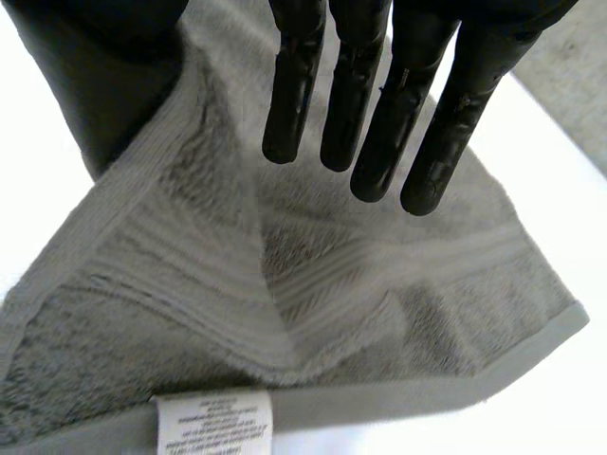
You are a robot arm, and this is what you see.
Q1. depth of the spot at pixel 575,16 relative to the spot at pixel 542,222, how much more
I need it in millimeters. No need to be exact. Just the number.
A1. 140

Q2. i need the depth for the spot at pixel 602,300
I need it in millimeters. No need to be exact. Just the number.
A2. 359

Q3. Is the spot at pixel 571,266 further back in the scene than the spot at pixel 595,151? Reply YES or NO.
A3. NO

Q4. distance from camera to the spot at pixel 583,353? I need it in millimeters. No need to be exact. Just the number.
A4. 299

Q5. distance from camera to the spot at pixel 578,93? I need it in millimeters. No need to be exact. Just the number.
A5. 553

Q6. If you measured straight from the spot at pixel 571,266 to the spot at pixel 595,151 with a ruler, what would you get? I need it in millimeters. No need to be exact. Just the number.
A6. 307

